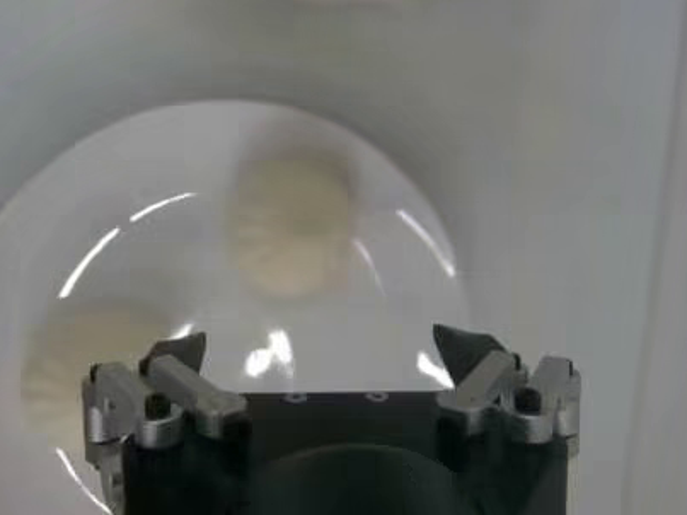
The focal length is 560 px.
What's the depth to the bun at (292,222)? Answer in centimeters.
35.7 centimeters
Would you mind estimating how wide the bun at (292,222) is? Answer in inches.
3.3 inches
